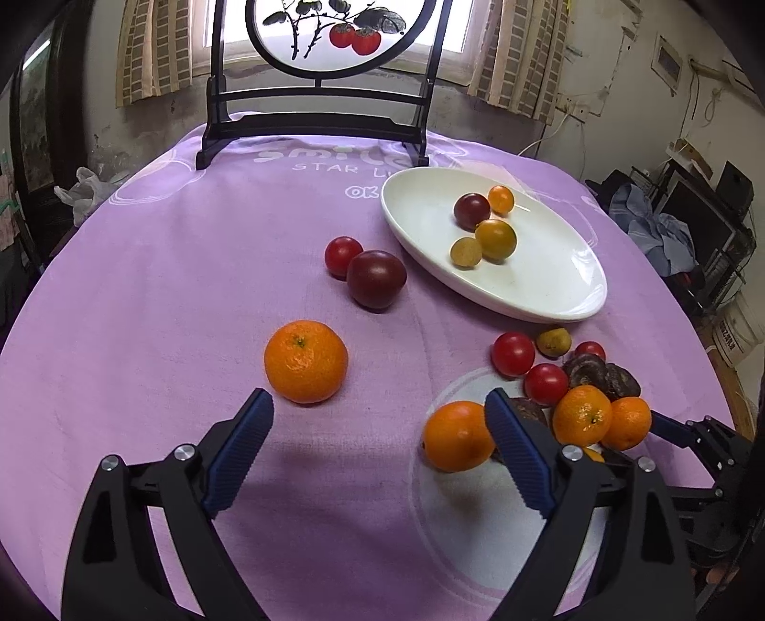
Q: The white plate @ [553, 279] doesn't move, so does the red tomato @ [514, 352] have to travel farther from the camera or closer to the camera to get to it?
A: farther
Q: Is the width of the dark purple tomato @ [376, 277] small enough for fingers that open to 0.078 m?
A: yep
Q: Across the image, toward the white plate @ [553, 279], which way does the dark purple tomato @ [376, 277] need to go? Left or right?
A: right
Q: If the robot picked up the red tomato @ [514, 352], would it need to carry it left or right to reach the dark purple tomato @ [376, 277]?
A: left
